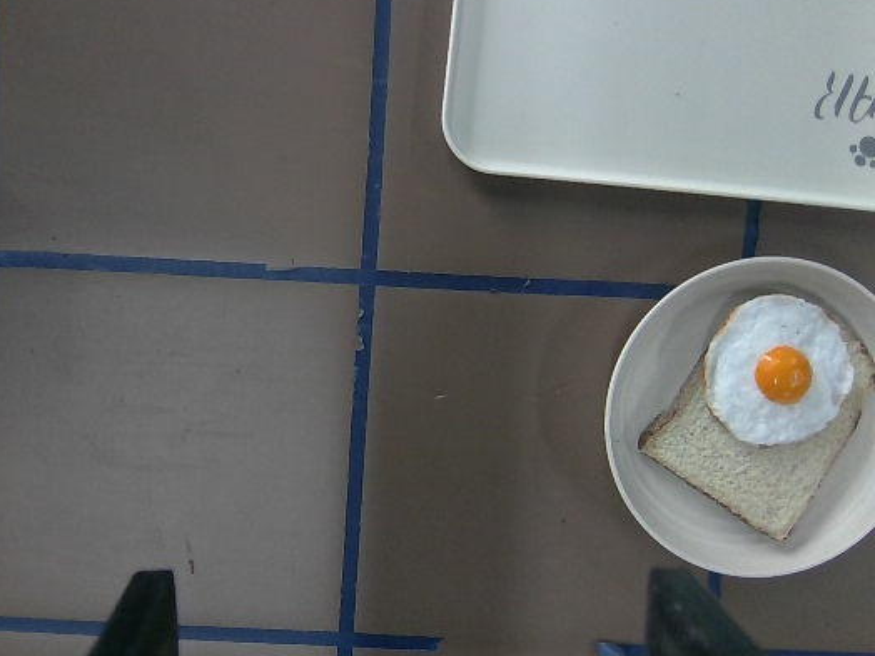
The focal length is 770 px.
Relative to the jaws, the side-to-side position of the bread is 24.7 centimetres right.
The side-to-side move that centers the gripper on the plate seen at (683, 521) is 19.9 centimetres right.
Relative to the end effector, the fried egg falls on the right.
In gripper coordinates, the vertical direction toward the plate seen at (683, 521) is down.
